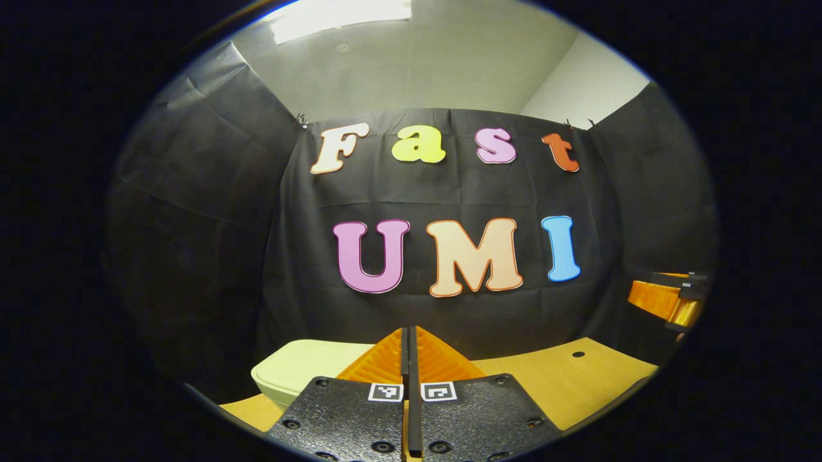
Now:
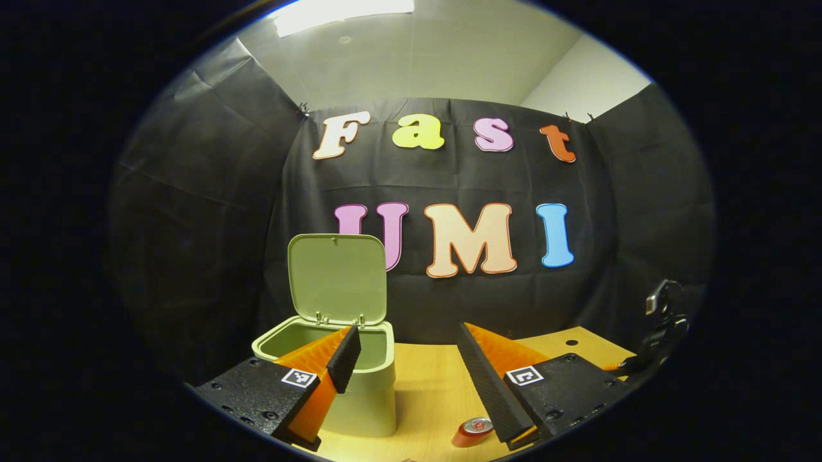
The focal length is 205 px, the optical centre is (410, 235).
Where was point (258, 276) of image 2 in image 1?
[257, 293]
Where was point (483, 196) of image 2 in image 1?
[486, 210]
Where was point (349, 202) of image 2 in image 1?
[348, 219]
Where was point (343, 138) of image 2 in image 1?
[341, 152]
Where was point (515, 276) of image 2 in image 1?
[521, 292]
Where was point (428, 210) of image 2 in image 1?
[430, 228]
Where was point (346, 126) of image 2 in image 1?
[344, 138]
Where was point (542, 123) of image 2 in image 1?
[544, 132]
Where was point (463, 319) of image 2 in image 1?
[464, 337]
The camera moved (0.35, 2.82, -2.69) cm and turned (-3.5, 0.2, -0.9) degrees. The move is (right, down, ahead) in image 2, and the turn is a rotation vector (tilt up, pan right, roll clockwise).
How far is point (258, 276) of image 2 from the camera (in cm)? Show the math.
Match in image 1: (257, 293)
Lens distortion: too large to triangulate
Estimated depth ≈ 69.6 cm
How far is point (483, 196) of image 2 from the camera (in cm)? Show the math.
Match in image 1: (486, 210)
Lens distortion: small
With the camera's turn undone = (486, 210) rotated by (3.5, -0.2, 0.9) degrees = (486, 198)
Disparity in x = 486 - 483 = 3 px, too small to triangulate
Estimated depth ≈ 74.1 cm
